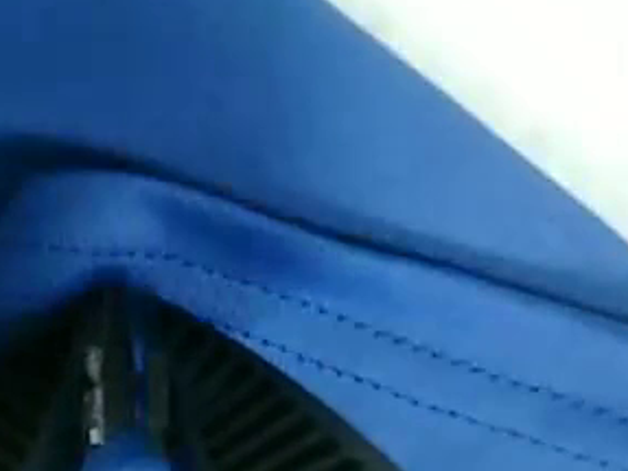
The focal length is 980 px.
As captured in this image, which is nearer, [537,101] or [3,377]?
[3,377]

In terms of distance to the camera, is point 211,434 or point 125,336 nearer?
point 211,434

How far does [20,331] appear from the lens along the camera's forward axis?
0.12 metres

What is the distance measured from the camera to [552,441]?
150 mm

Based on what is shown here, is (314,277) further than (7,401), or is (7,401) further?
(314,277)

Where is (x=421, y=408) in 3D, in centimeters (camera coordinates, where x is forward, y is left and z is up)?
(14.4, -1.5, -2.4)

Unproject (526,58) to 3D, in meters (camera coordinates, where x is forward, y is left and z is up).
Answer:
(0.135, -0.028, 0.024)

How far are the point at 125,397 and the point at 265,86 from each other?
44 millimetres

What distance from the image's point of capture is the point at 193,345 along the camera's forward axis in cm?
12.1

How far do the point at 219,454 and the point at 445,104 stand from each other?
0.06m

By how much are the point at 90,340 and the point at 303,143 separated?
3.7 cm

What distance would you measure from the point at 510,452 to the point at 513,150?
44 millimetres

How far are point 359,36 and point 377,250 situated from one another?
29mm

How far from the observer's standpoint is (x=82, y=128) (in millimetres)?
123

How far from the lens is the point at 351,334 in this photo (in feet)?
0.45

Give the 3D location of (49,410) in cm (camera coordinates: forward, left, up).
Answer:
(10.6, 2.9, -1.9)

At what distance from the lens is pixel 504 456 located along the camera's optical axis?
149 mm

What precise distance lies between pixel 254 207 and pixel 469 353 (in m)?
0.04

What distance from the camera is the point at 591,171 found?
14.2cm

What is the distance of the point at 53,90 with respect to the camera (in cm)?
12.1

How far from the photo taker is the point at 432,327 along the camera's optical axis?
0.462 feet
